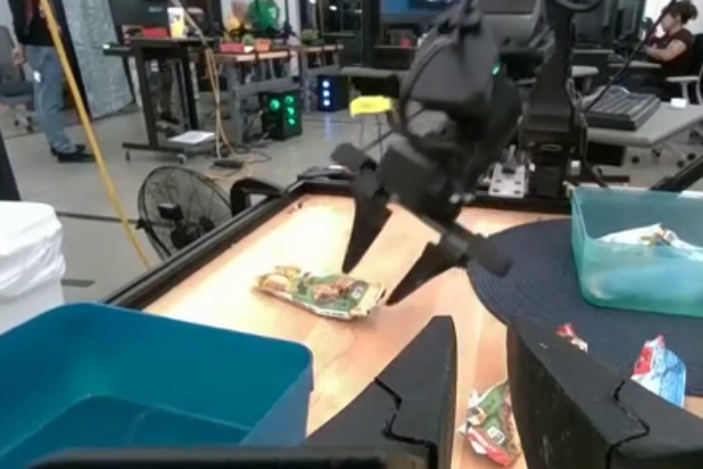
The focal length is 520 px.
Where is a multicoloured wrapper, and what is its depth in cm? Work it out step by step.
Location: (334, 296)
Opposite edges: (256, 282), (377, 302)
Span in the image = √((377 − 256)² + (302 − 282)²) = 123 px
Actual span ≈ 11.8 cm
Distance = focal length × actual span ÷ span in the image = 520 × 11.8 ÷ 123 = 49.9 cm
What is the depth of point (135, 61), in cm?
328.5
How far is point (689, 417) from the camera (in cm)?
6.4
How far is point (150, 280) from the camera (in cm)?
46.5
